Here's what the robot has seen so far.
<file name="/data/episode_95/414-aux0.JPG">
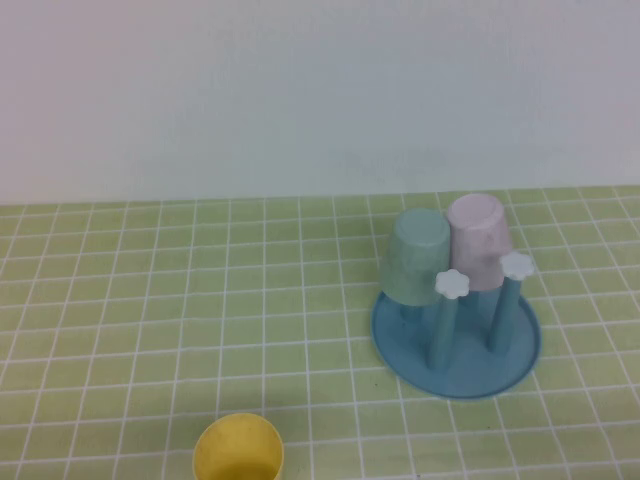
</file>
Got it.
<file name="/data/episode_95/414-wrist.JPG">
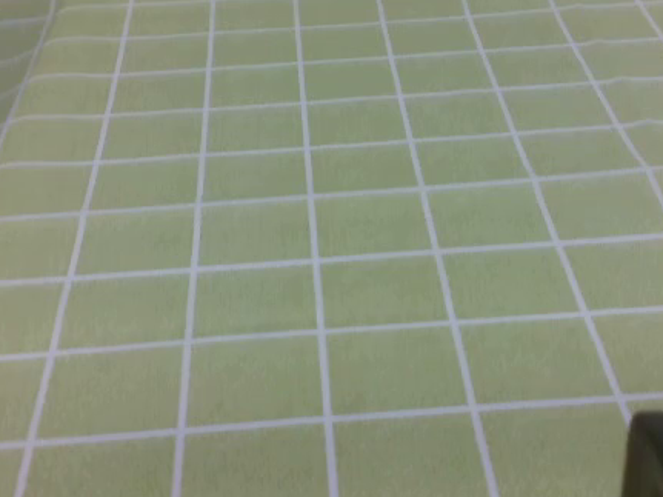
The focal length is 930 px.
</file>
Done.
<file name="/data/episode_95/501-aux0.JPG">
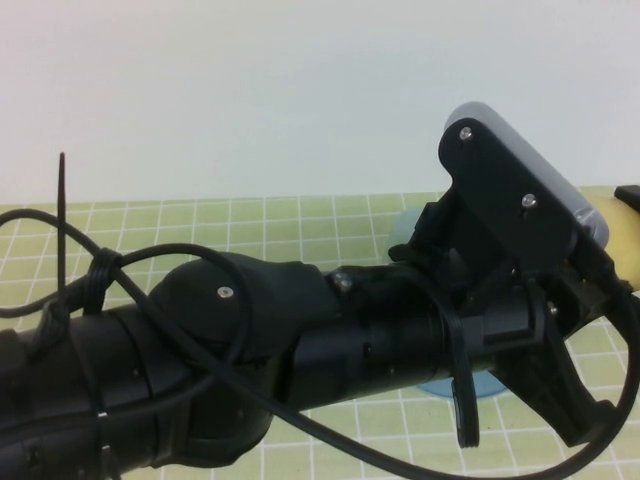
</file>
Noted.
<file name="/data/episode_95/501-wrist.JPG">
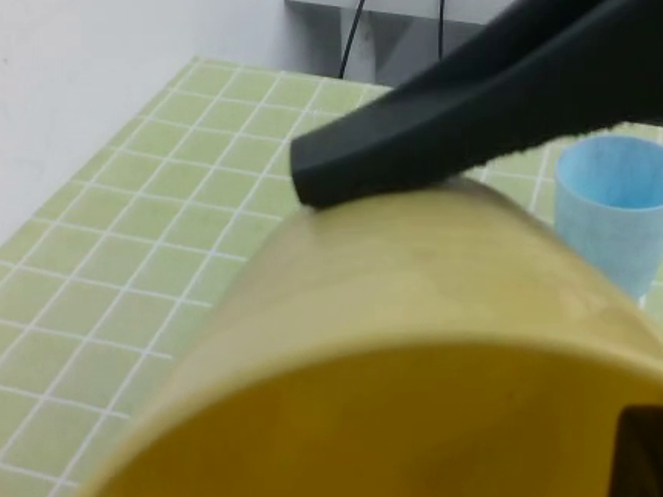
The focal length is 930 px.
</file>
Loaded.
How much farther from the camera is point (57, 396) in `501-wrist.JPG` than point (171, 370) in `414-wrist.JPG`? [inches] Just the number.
9.6

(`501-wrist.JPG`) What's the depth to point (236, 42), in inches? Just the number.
38.2

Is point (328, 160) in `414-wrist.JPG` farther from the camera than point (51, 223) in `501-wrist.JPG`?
no

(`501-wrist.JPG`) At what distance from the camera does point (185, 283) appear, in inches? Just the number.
25.0

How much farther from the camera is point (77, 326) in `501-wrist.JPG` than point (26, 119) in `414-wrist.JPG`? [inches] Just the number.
6.5

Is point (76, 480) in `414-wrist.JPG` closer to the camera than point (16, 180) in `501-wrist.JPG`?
yes

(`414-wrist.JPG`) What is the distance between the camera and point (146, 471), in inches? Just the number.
11.1

